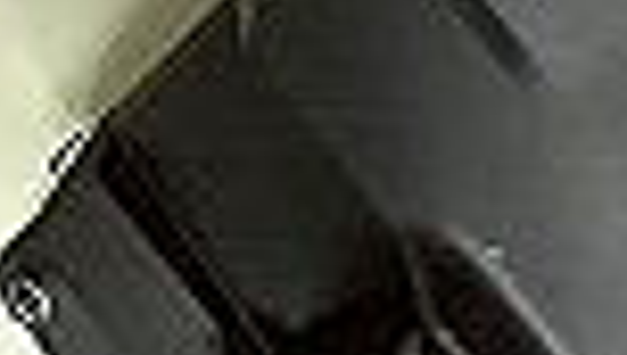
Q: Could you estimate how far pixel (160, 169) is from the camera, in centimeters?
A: 64cm
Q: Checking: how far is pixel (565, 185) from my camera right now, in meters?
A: 0.47m
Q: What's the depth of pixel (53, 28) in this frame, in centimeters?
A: 86cm
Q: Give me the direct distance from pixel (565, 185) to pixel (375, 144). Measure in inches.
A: 4in
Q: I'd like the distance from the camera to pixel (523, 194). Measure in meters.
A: 0.48m
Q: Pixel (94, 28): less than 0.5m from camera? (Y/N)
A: N
